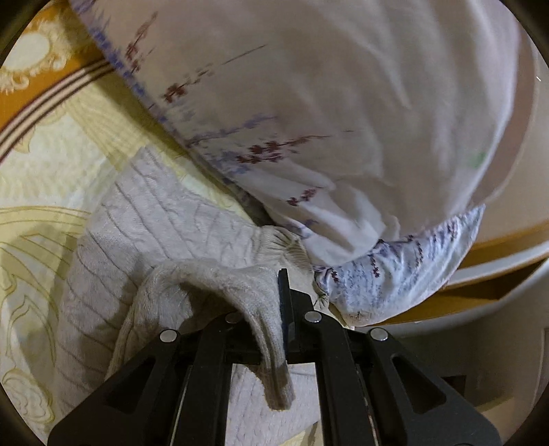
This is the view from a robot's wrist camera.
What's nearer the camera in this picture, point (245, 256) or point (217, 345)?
point (217, 345)
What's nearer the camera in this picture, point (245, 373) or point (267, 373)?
point (267, 373)
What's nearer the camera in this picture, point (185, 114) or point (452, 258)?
point (185, 114)
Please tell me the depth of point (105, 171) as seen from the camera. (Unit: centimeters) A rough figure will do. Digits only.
8
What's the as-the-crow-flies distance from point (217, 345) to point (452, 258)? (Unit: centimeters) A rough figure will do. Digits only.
46
